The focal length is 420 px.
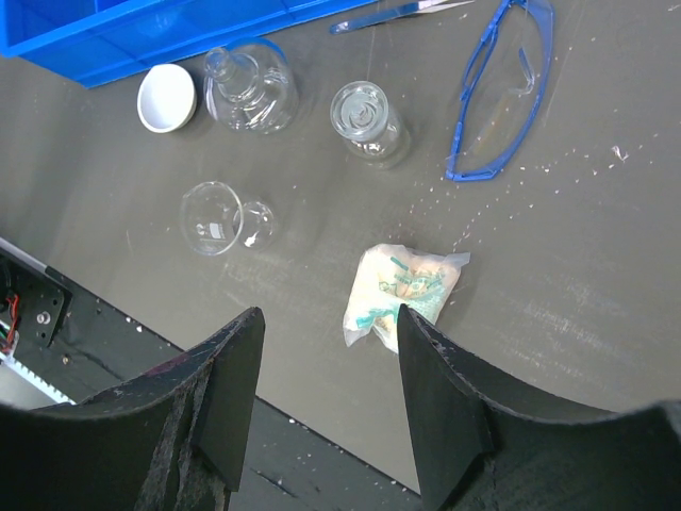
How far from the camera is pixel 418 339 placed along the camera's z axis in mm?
113

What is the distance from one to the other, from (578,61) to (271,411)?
15.17 inches

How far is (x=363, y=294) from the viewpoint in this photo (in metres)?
0.324

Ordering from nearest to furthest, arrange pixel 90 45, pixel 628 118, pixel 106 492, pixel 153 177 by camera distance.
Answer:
1. pixel 106 492
2. pixel 628 118
3. pixel 90 45
4. pixel 153 177

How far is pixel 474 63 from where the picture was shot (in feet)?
1.094

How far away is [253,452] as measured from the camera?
1.268 ft

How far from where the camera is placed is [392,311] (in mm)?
316

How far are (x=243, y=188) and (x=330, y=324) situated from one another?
0.151 m

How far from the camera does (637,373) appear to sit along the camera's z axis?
0.301 metres

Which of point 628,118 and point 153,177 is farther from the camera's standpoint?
point 153,177

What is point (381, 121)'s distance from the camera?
26.9 cm

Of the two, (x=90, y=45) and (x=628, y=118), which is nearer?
(x=628, y=118)

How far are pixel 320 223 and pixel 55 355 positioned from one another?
1.105ft

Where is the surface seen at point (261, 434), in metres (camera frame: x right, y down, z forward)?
(-0.073, 0.163, 0.385)

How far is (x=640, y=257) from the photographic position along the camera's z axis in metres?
0.300

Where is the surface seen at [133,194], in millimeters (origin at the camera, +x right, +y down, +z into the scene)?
(-215, -67, 432)

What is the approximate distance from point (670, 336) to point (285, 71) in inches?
13.83

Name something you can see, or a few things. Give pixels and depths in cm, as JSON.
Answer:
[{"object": "dome", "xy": [166, 98], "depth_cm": 39.8}, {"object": "goggles", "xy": [497, 85], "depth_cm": 32.8}, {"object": "packet", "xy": [401, 293], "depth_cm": 31.9}]
